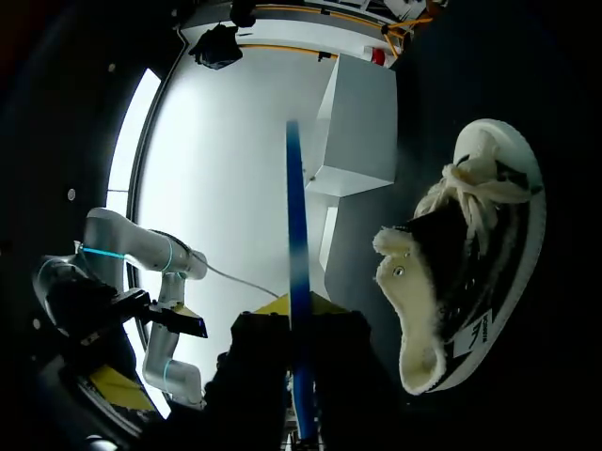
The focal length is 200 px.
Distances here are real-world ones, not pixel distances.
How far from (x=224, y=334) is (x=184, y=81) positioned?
2.703 meters

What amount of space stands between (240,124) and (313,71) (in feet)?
2.774

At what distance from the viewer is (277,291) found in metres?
1.675

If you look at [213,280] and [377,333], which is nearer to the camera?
[377,333]

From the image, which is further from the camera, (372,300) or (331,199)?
(331,199)

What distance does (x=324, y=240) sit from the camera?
1543 millimetres

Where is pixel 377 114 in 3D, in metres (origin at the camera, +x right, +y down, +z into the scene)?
(0.148, -0.218, 0.330)

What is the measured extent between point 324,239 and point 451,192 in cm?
145.2

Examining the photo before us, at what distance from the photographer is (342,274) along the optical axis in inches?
21.83

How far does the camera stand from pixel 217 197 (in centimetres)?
155.9

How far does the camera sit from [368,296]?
14.50 inches

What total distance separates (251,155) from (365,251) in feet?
4.558

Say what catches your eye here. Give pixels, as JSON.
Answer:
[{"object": "black shoe", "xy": [471, 267]}, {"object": "insole", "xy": [295, 235]}]

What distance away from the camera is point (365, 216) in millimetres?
465

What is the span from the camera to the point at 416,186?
0.268m

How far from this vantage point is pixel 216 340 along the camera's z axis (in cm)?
170.1

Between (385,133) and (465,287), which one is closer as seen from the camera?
(465,287)

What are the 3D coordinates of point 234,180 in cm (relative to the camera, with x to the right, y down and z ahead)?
(-56.7, -35.6, 155.1)
